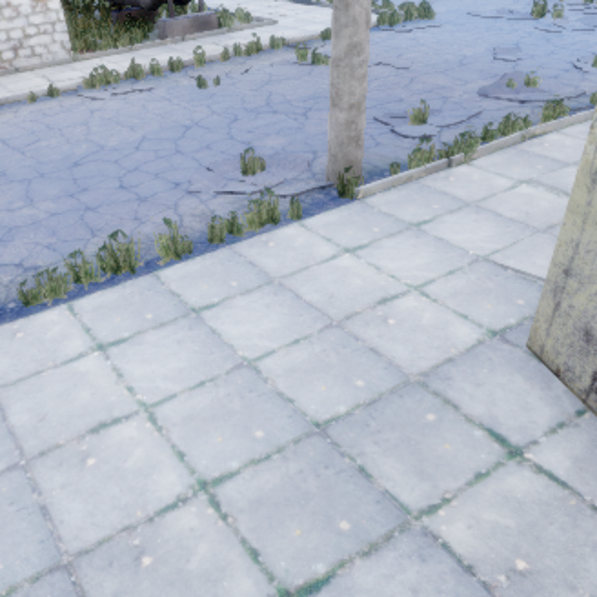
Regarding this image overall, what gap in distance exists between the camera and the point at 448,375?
16.3 feet

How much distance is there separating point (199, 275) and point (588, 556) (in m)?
4.37

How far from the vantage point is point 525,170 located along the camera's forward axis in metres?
8.67

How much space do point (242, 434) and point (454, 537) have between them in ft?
5.37

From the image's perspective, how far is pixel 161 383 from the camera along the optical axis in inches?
191

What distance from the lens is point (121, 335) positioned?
17.9ft

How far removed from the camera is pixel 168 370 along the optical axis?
16.4ft

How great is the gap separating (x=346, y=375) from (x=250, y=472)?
1303 mm

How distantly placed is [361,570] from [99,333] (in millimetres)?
3347

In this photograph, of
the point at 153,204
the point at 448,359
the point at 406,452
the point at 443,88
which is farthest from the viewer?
the point at 443,88

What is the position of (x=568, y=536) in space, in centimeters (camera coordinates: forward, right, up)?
(367, 164, -148)

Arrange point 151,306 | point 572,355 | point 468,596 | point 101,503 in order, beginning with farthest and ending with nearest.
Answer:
point 151,306 > point 572,355 > point 101,503 > point 468,596

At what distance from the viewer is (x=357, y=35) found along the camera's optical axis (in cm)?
732

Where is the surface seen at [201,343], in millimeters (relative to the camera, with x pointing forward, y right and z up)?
(5342, -928, -436)

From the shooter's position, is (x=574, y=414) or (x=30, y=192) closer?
(x=574, y=414)

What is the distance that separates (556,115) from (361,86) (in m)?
4.23

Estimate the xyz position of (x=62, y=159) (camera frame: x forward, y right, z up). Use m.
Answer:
(9.67, -4.00, 2.30)

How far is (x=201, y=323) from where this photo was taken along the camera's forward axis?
18.4 feet

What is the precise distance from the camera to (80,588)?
10.7 ft

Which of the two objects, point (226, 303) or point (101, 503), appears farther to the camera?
point (226, 303)

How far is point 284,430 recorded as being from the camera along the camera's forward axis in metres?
4.40

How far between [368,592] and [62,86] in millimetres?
13352

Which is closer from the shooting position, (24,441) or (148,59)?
(24,441)
